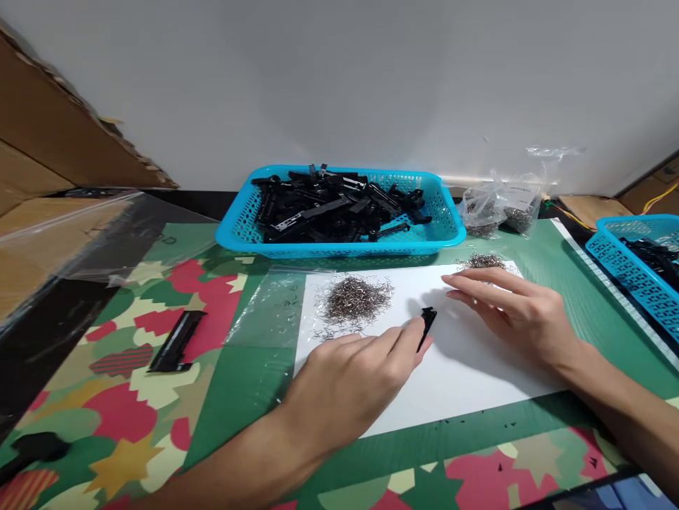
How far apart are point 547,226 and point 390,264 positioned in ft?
1.05

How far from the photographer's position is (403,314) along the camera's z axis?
0.855ft

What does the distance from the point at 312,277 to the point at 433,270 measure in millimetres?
156

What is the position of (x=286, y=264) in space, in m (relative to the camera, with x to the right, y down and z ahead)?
(-0.062, 0.016, 0.334)

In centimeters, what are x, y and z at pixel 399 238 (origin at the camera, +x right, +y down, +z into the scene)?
(8.8, -3.4, 33.9)

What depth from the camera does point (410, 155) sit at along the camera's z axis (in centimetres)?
36.3

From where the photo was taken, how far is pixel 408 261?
12.25 inches

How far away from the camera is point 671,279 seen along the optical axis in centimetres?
18.2

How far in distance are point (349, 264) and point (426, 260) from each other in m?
0.11

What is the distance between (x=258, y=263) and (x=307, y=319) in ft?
0.39

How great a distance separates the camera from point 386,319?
0.26 m

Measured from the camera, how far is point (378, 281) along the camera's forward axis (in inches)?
11.61

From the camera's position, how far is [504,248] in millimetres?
302

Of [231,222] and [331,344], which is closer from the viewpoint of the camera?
[331,344]

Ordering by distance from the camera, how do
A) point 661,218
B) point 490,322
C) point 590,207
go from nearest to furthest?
point 490,322 → point 661,218 → point 590,207

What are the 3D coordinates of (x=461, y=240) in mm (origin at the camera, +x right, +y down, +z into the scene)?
(151, -25, 260)

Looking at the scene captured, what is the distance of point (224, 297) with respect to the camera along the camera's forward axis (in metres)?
0.31

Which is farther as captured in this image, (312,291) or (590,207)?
(590,207)

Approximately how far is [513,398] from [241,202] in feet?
1.37

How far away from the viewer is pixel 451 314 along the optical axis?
0.25 m

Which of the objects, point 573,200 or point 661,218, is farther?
point 573,200

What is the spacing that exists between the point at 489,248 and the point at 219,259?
1.222ft

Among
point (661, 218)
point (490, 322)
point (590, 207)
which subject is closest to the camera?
point (490, 322)
